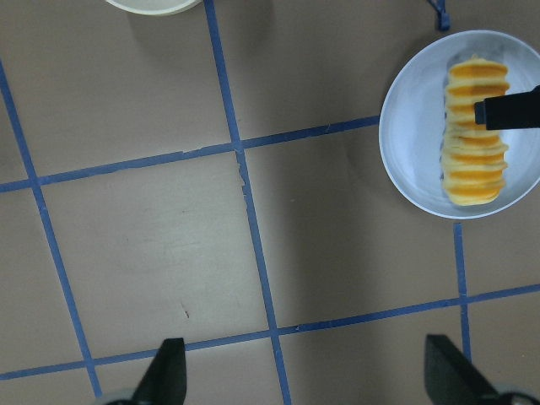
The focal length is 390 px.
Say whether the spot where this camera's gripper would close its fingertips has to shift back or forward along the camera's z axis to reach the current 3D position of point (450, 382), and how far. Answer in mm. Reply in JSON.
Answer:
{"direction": "back", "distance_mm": 37}

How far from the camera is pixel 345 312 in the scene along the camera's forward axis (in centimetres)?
49.2

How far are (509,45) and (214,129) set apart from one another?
32.8 centimetres

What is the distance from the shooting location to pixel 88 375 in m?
0.508

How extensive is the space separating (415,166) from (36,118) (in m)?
0.433

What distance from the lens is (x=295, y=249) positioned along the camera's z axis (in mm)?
474

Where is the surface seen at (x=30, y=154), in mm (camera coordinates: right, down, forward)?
(-276, -56, 446)

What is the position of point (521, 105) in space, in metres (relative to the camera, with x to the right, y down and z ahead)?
(0.199, -0.079, 0.311)

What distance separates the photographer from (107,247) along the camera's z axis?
1.544 feet

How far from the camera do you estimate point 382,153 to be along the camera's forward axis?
42.5 centimetres

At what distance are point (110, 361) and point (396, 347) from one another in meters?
0.369

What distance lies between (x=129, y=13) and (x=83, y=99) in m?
0.105

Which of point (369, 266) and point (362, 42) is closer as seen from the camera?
point (362, 42)

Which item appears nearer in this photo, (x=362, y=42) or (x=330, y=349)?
(x=362, y=42)

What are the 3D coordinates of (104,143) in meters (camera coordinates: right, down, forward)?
(-0.191, -0.069, 0.444)

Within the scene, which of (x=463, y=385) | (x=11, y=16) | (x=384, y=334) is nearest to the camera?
(x=463, y=385)

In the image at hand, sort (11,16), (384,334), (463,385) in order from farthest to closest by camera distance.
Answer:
(384,334), (11,16), (463,385)

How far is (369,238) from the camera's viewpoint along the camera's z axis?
47.2 cm

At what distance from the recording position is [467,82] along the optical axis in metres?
0.408

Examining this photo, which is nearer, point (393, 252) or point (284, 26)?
point (284, 26)

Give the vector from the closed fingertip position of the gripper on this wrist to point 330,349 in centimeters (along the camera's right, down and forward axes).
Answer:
(6.2, 13.0, 34.3)

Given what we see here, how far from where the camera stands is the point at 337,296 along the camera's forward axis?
48.7cm

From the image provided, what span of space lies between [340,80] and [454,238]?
0.234 m

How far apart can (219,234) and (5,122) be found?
27.1 centimetres

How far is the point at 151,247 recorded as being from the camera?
471 millimetres

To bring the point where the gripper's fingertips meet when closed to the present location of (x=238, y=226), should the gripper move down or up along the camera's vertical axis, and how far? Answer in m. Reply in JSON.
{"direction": "up", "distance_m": 0.031}

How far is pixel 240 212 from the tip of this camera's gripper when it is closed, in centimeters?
31.1
